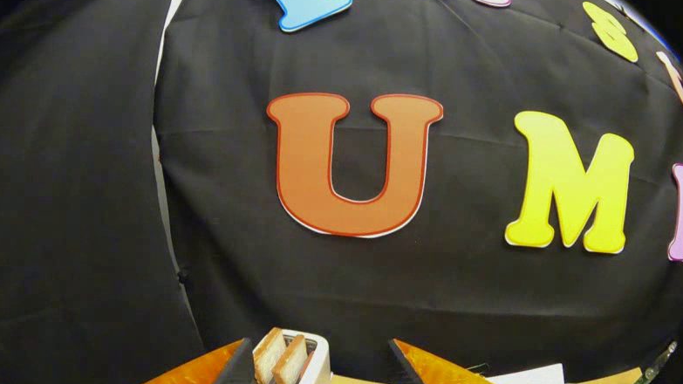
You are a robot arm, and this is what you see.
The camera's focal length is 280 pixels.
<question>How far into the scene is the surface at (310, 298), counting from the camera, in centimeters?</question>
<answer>Estimated at 49.8 cm.</answer>
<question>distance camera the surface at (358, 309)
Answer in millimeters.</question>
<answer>482 mm from the camera.</answer>
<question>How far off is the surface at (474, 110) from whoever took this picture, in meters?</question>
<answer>Its depth is about 0.420 m.</answer>
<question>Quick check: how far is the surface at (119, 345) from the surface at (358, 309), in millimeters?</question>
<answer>Around 521 mm.</answer>
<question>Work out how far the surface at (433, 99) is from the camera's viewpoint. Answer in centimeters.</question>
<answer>It's roughly 43.2 cm from the lens.</answer>
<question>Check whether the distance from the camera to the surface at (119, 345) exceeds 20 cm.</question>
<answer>yes</answer>
